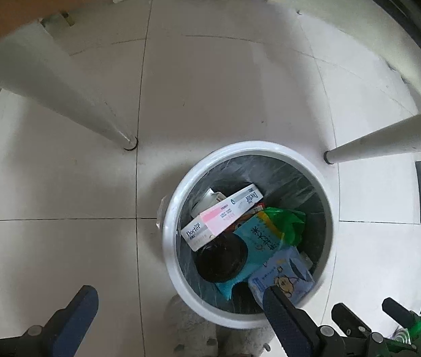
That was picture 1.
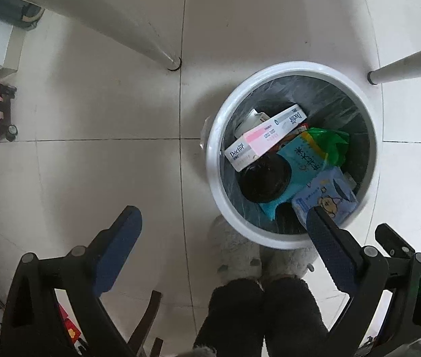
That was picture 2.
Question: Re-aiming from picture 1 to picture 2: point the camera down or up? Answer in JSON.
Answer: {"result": "down"}

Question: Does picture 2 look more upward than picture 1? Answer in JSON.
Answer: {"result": "no"}

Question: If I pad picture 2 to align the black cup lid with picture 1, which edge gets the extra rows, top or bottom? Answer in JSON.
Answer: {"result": "top"}

